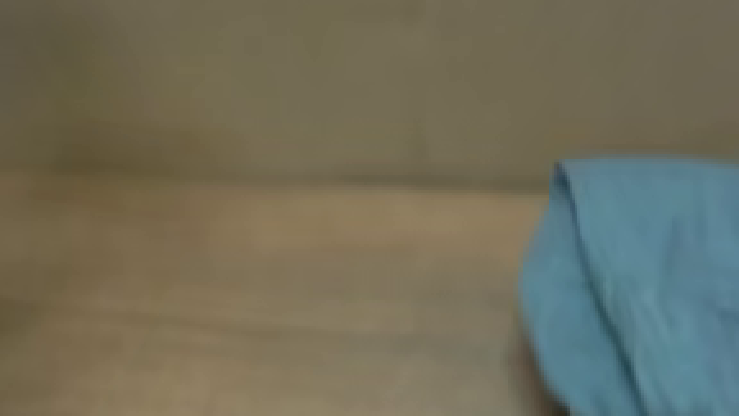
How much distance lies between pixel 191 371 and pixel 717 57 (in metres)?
0.419

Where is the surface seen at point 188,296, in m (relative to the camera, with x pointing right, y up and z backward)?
(-0.138, -0.067, -0.624)

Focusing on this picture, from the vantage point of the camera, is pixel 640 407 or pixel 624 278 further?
pixel 624 278

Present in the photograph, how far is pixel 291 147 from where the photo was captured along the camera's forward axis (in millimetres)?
699

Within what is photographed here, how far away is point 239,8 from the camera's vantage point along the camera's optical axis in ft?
2.010

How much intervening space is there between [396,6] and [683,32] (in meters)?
0.194

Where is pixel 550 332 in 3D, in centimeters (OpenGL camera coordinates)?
(10.3, -7.2, -47.9)

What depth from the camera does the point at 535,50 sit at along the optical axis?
599 millimetres

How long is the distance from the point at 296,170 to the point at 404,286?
0.535 feet

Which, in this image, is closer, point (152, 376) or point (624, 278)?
point (624, 278)

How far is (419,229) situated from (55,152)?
34.7 cm

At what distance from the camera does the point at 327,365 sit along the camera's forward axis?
1.845ft

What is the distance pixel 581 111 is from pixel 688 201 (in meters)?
0.150

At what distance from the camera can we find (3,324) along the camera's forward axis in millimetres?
621

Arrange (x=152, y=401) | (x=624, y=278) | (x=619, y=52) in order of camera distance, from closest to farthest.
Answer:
(x=624, y=278)
(x=152, y=401)
(x=619, y=52)

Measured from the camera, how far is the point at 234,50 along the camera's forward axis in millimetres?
639

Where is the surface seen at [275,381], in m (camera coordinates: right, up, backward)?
(-0.064, -0.117, -0.557)

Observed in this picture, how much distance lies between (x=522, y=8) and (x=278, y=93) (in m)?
0.200

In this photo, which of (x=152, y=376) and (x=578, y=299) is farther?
(x=152, y=376)

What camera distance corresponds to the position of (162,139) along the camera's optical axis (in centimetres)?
71.7

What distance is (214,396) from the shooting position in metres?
0.552

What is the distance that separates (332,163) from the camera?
70.3cm

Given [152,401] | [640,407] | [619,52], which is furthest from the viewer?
[619,52]
